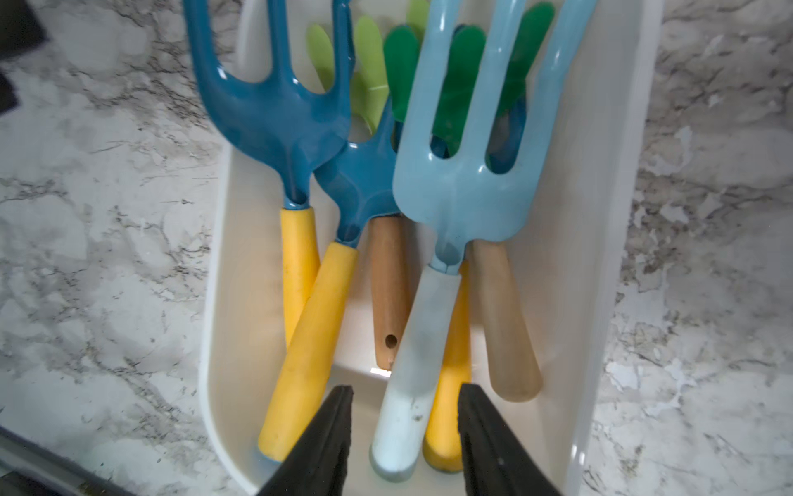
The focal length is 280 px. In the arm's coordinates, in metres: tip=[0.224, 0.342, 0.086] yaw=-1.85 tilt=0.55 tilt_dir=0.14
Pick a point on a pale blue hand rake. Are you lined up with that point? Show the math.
Pale blue hand rake: pixel (463, 189)
Where the gripper would land: (429, 339)
Offset right in the image ≈ 0.021 m
Offset up in the image ≈ 0.074 m
Image right, in the arm's axes = (cos(yaw), sin(yaw)) = (cos(-1.85), sin(-1.85)) = (-0.276, -0.961)
Image up, in the arm's axes = (-sin(yaw), cos(yaw)) = (0.961, -0.276)
Move = offset right × image right + offset up × image up = 0.021 × (-0.276, -0.961) + 0.074 × (0.961, -0.276) = (0.065, -0.041) m
Goal = tip + move = (0.224, 0.342) + (0.065, -0.041) = (0.289, 0.301) m
Distance to move = √(0.065² + (-0.041)²) = 0.077 m
Lined up (within 0.02 m)? 0.077 ≥ 0.02, so no
